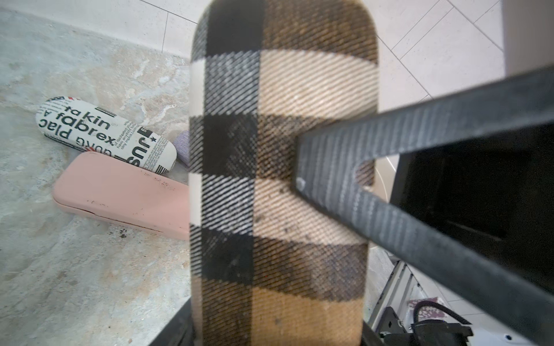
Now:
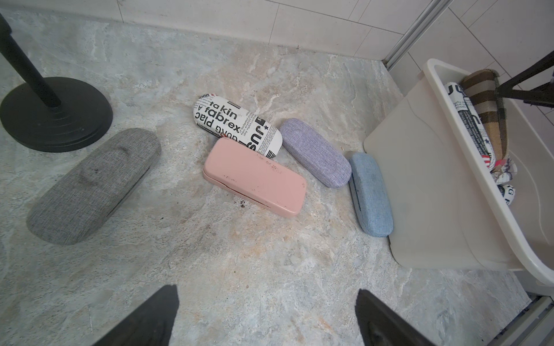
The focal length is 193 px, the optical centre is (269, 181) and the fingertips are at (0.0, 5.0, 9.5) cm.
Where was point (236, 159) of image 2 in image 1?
[105, 178]
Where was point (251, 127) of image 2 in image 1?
[132, 139]
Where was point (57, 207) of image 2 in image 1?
out of view
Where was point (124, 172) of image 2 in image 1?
out of view
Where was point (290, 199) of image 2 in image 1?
[188, 218]
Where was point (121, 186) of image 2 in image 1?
out of view
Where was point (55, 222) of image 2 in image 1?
out of view
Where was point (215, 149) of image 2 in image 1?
[71, 168]
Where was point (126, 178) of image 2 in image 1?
out of view
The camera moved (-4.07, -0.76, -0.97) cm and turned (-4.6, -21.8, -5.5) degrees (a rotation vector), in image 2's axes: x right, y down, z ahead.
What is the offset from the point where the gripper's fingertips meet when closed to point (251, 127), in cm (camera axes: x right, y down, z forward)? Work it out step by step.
Same point in image 1: (132, 139)
Lens distortion: small
Corrected for the turn = (132, 139) rotated by (4.6, 21.8, 5.5) degrees = (225, 122)
Parallax in x = 225 − 251 = -26 px
Pixels from centre = 225 − 269 = -44 px
Depth = (focal length × move right − pixels from centre × move ahead) / parallax = (193 × (-4.07) − (-44) × (-0.97)) / (-26) = (-785.51 − 42.68) / (-26) = -828.19 / (-26) = 31.9 cm
Right of the camera ≈ -2.9 cm
Down from the camera ≈ -8.3 cm
Offset = (right, down, depth) − fingertips = (-2.9, -8.3, 31.9) − (0.0, 5.0, 9.5) = (-2.9, -13.3, 22.4) cm
Would closing now pinch that exact spot? no
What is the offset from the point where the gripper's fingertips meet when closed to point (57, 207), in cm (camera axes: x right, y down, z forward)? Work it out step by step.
Same point in image 1: out of view, so can't triangulate
Depth by eye ≈ 20.4 cm
Right of the camera ≈ -22.4 cm
Down from the camera ≈ 2.5 cm
Offset = (right, down, depth) − fingertips = (-22.4, 2.5, 20.4) − (0.0, 5.0, 9.5) = (-22.4, -2.5, 10.9) cm
Would closing now pinch that exact spot? no
